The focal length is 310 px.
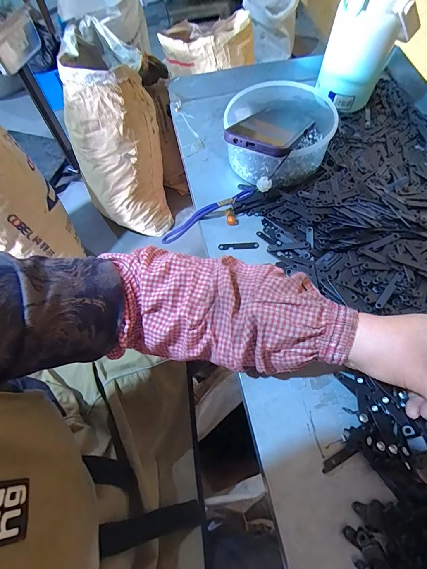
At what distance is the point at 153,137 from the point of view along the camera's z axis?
1.164 meters

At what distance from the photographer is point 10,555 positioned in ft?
0.702

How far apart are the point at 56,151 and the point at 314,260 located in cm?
155.0

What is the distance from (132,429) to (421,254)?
1.514 feet

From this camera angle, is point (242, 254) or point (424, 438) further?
point (242, 254)

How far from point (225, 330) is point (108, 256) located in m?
0.145

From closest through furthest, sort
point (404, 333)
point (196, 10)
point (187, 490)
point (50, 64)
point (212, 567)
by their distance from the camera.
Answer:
1. point (404, 333)
2. point (212, 567)
3. point (187, 490)
4. point (50, 64)
5. point (196, 10)

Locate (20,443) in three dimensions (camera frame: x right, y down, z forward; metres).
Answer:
(-0.146, 0.120, 0.237)

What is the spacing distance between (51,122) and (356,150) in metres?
1.413

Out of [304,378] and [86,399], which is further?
[86,399]

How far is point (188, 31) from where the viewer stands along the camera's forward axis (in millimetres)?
1207

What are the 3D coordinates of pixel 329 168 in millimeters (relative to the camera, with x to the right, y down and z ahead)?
(164, -164, 444)

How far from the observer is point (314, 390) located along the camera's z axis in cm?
32.8

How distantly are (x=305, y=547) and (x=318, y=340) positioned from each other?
178 mm

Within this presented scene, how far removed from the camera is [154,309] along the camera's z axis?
1.011 feet

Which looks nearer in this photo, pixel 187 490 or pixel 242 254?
pixel 242 254

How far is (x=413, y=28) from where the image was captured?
44.0 centimetres

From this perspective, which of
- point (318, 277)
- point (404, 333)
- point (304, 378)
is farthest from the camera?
point (318, 277)

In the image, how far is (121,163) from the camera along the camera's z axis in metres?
1.128

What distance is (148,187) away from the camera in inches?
50.19

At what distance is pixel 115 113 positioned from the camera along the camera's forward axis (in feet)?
3.273

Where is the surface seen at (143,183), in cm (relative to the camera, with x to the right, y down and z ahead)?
(-27.8, -40.1, 125.1)

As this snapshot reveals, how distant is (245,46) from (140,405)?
118.4 centimetres
